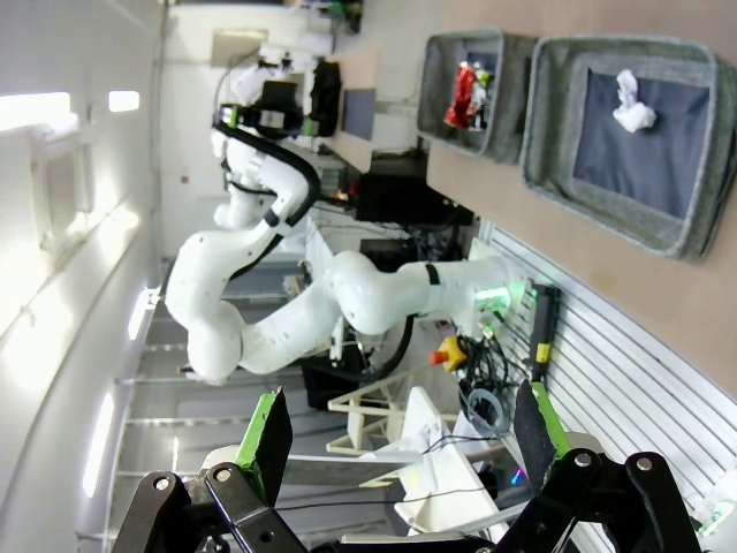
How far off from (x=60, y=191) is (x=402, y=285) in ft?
8.473

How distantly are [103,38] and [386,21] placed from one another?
2.600m

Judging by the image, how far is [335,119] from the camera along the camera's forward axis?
2312 millimetres

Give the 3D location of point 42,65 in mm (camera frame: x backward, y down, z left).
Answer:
(-1762, -1356, 1982)

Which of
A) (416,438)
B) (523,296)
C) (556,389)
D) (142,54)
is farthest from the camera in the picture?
(142,54)

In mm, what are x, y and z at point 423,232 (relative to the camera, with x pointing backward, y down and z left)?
(-2922, -383, -392)

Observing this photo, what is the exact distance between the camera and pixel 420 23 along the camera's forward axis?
2.814 m

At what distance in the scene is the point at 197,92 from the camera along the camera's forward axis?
5.151m

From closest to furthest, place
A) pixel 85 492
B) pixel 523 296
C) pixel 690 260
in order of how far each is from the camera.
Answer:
pixel 690 260, pixel 523 296, pixel 85 492

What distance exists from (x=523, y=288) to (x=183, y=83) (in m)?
5.793

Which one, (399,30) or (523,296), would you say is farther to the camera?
(399,30)

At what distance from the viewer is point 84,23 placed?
2.236 m

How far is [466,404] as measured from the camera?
1067 millimetres

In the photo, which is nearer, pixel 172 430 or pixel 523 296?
pixel 523 296

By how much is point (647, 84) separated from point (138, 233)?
196.64 inches

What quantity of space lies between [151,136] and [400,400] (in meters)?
4.540

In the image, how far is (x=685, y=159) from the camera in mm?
361

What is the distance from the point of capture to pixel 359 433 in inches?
99.33

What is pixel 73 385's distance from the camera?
7.827 ft

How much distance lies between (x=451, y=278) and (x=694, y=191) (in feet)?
2.091

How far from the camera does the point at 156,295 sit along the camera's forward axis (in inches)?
193.62

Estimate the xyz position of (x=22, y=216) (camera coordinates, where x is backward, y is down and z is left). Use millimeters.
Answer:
(-1757, -392, 1894)

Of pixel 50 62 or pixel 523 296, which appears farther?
pixel 50 62
